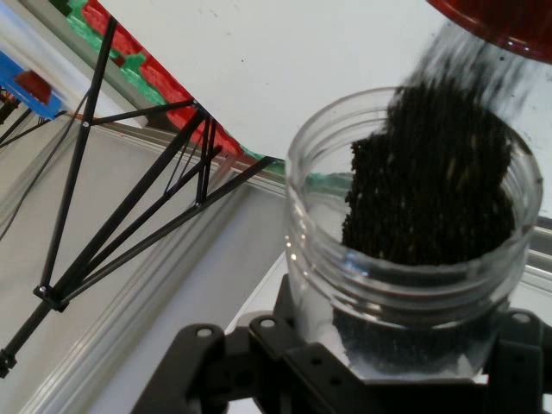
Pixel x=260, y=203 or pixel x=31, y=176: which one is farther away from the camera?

pixel x=31, y=176

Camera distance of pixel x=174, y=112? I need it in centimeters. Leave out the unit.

124.1

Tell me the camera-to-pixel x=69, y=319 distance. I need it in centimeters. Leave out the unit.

139.0

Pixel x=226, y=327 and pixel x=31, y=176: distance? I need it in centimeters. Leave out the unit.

208.5

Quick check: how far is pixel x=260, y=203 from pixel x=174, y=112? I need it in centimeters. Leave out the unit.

31.5

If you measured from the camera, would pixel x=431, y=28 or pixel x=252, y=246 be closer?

pixel x=431, y=28

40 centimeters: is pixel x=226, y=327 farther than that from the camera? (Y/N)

Y

